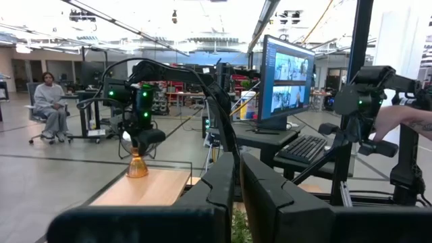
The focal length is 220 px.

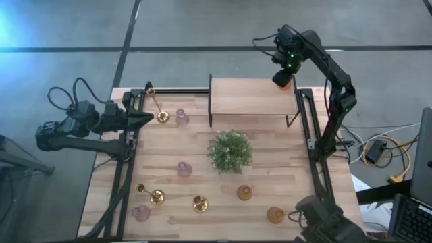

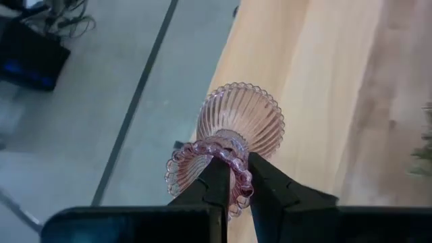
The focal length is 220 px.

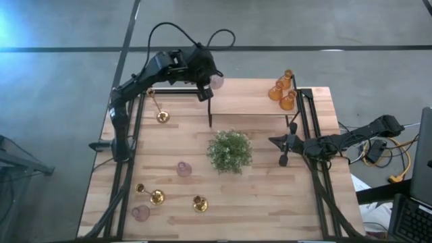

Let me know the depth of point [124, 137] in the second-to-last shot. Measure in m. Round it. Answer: 1.7
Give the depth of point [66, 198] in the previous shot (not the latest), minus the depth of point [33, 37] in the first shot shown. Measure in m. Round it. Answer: -2.4
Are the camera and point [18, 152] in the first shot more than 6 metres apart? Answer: nope
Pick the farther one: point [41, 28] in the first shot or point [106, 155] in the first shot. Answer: point [41, 28] in the first shot
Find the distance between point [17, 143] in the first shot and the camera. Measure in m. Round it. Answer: 2.9
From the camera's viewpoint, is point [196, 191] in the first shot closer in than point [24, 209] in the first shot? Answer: yep
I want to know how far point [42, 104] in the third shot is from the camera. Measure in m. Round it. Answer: 2.1
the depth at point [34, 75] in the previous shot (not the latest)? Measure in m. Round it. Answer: 1.9
